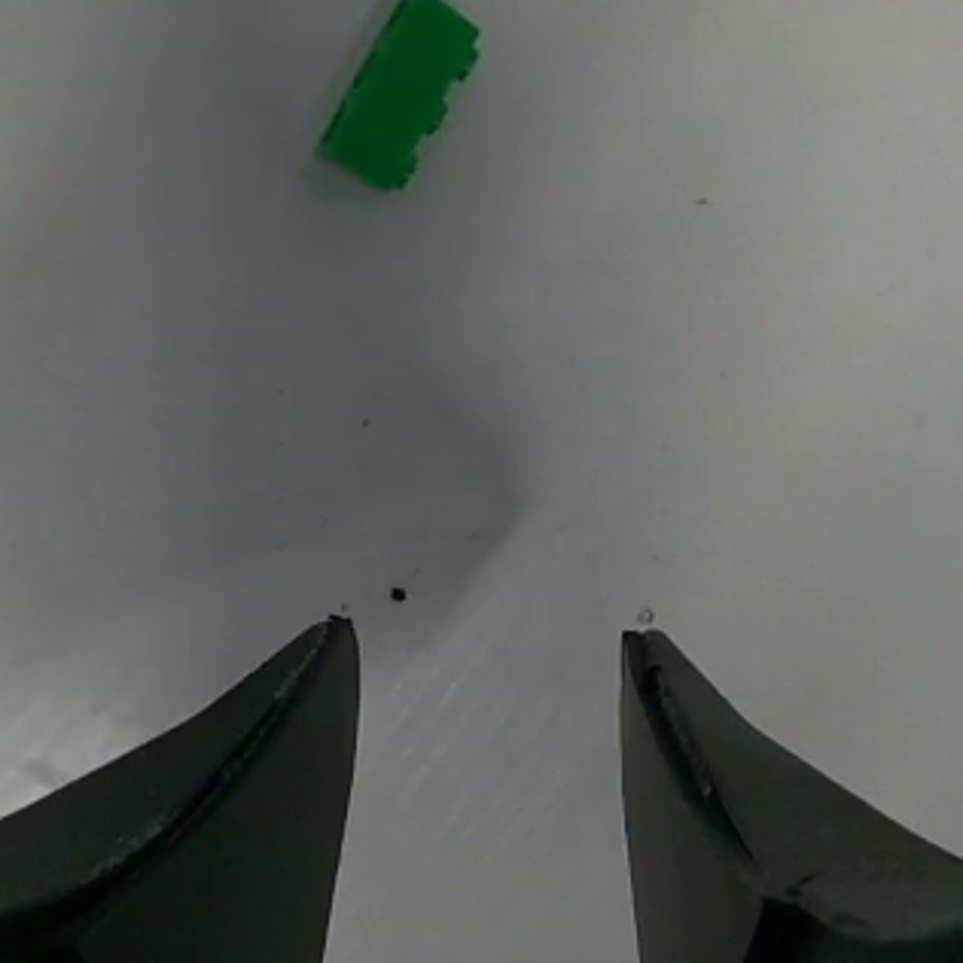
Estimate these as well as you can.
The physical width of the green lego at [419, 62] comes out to 1 centimeter.
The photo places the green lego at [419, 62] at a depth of 15 centimeters.
